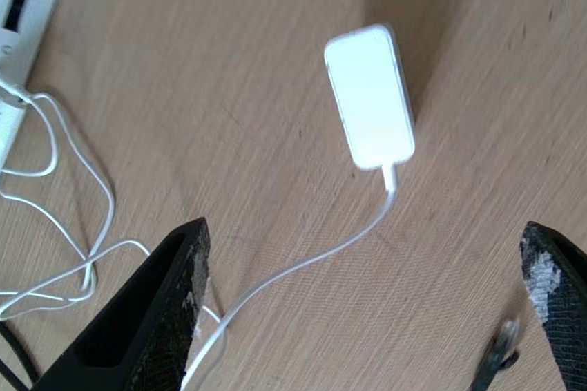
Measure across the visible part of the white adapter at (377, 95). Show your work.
Real span ≈ 3.1 cm
Opposite edges: (337, 106), (405, 89)
Apparent span = sqrt((405 - 337)^2 + (106 - 89)^2) = 70 px
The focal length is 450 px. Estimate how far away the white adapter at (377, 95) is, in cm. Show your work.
Depth = focal length * real span / apparent span = 450 * 3.1 / 70 = 19.9 cm
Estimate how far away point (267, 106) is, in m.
0.273
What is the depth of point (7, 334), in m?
0.356
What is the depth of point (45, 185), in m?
0.326
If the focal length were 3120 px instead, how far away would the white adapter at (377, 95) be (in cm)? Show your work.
Depth = focal length * real span / apparent span = 3120 * 3.1 / 70 = 138.2 cm
